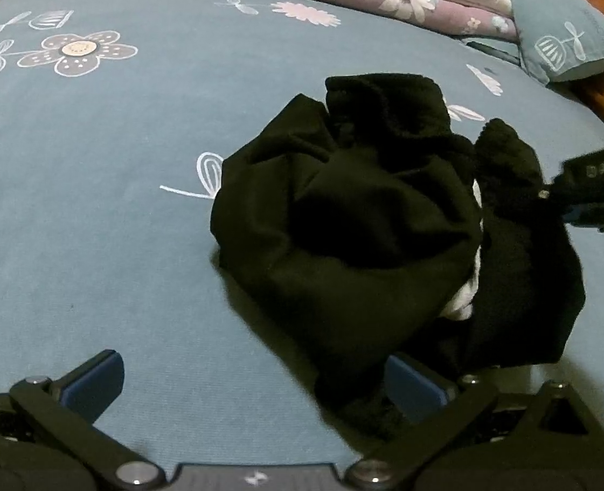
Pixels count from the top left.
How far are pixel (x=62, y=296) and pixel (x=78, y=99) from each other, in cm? It comes to 26.2 cm.
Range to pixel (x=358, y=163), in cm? Around 22.3 cm.
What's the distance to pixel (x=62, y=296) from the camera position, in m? 0.224 m from the camera.
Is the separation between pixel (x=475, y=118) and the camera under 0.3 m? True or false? False.
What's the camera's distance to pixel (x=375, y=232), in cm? It's about 21.2 cm away.
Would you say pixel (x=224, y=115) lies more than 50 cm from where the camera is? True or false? False.
